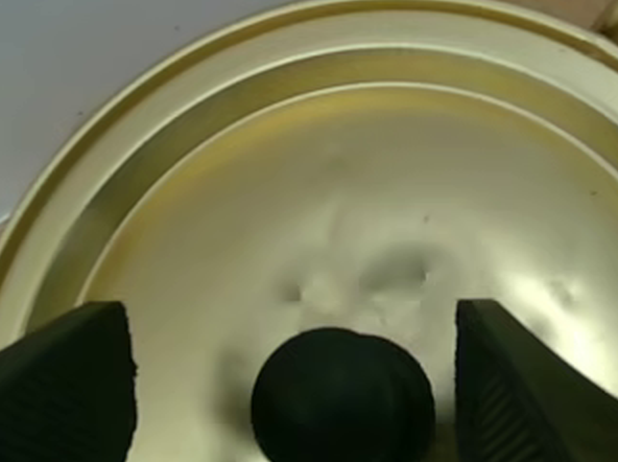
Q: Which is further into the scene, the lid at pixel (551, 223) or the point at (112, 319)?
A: The lid at pixel (551, 223).
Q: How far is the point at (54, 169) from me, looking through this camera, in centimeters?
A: 17.3 centimeters.
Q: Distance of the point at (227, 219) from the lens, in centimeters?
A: 16.4 centimeters.
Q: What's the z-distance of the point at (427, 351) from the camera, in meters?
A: 0.142 meters.
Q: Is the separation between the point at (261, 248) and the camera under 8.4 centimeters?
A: No.
